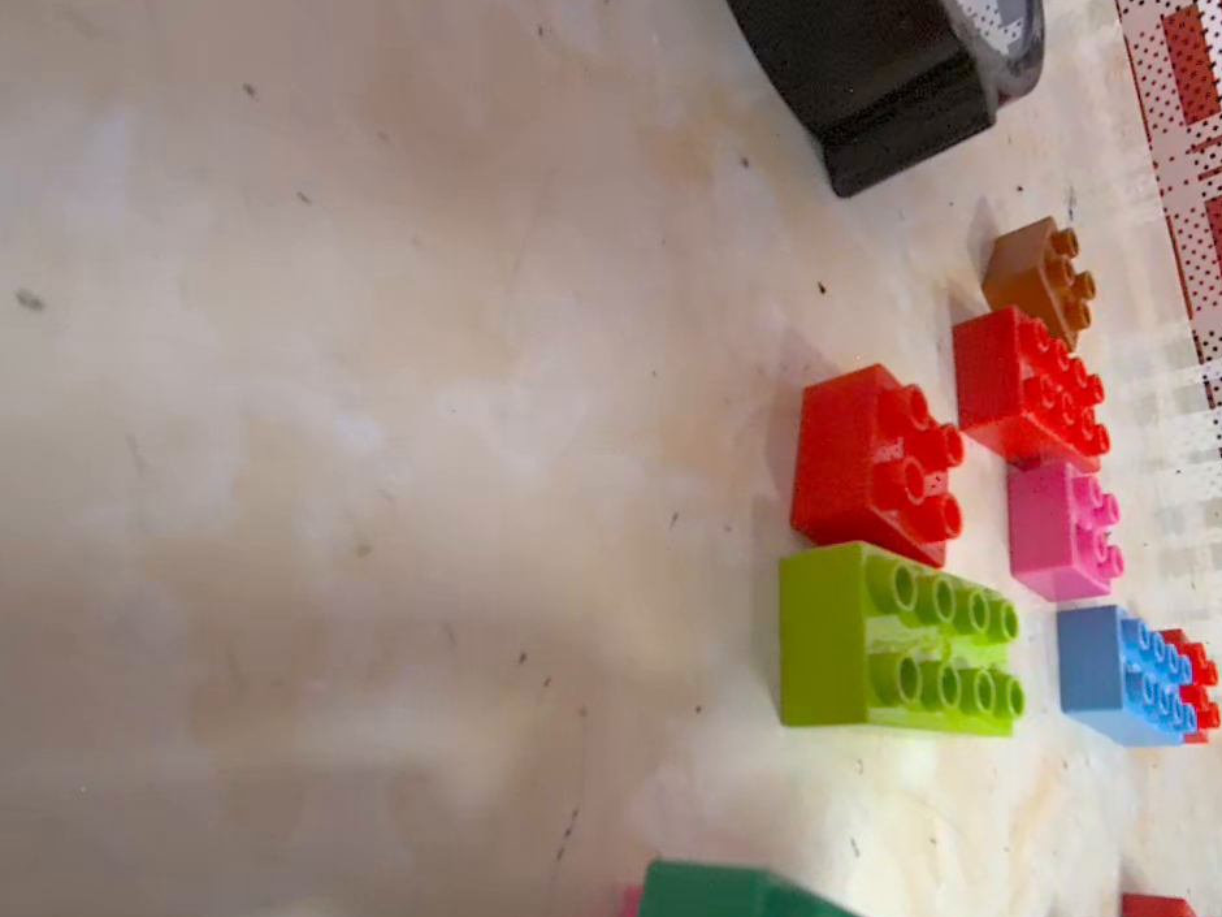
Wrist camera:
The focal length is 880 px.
Estimate the real-world distance between the pink brick seen at x=1066, y=558 and the red block seen at x=876, y=455.
Answer: 10.9 cm
I'm wondering whether the pink brick seen at x=1066, y=558 is less wide than 1.3 cm. Write 1 for yes and 0 for no.
Answer: 0
Identify whichever of the red block seen at x=876, y=455 and the pink brick seen at x=1066, y=558 lies farther from the camera.
Answer: the pink brick
